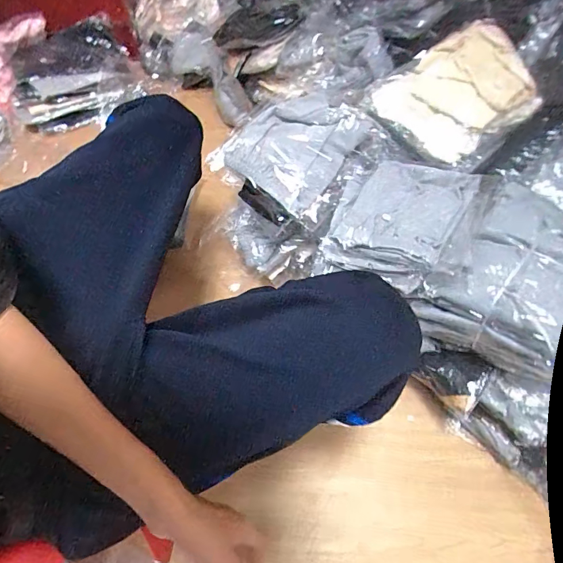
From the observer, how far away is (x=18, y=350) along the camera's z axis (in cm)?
30.4

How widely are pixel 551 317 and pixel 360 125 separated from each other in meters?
0.461

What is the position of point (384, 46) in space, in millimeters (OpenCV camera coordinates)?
(256, -585, 1007)

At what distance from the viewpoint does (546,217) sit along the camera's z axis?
649 mm

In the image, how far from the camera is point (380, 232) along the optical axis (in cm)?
66.2

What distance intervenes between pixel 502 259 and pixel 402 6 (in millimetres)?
699

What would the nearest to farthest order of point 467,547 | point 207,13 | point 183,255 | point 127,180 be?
1. point 127,180
2. point 467,547
3. point 183,255
4. point 207,13

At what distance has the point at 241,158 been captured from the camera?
0.744m

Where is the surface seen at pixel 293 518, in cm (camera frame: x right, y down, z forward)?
(2.0, 39.4, 68.0)

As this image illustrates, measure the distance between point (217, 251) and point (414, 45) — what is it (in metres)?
0.704

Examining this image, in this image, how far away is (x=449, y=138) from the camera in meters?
0.757

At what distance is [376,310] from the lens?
386mm

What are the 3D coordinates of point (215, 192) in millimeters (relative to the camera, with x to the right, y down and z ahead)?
(-182, -244, 1114)

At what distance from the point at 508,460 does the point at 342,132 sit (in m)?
0.660

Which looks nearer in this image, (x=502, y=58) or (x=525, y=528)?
(x=525, y=528)

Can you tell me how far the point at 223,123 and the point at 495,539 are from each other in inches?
47.33

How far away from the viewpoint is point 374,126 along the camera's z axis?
78.4 centimetres

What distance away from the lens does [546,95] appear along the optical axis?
0.799 meters

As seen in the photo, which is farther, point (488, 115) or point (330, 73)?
point (330, 73)

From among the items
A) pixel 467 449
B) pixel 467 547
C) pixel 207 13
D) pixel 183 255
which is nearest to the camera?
pixel 467 547

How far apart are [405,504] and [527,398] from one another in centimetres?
27.4

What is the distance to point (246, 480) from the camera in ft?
2.356

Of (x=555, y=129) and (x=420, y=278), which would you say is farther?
(x=555, y=129)
